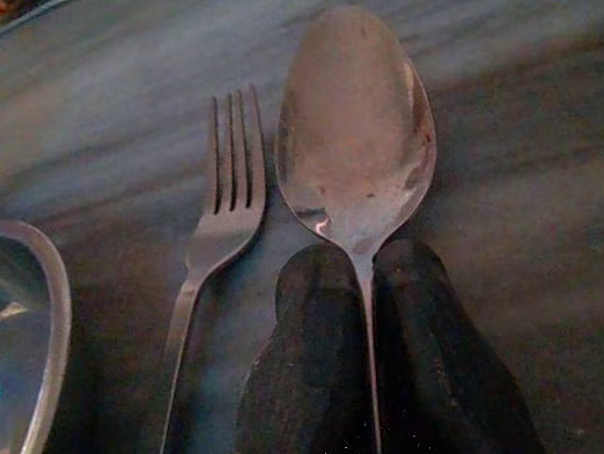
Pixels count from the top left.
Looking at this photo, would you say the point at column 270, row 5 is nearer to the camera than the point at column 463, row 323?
no
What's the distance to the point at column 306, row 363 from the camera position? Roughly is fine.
63 millimetres
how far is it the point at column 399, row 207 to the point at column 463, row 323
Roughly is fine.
42 millimetres
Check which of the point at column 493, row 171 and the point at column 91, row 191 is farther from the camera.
the point at column 91, row 191
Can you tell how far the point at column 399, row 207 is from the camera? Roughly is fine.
112 millimetres
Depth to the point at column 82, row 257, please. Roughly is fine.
153 millimetres
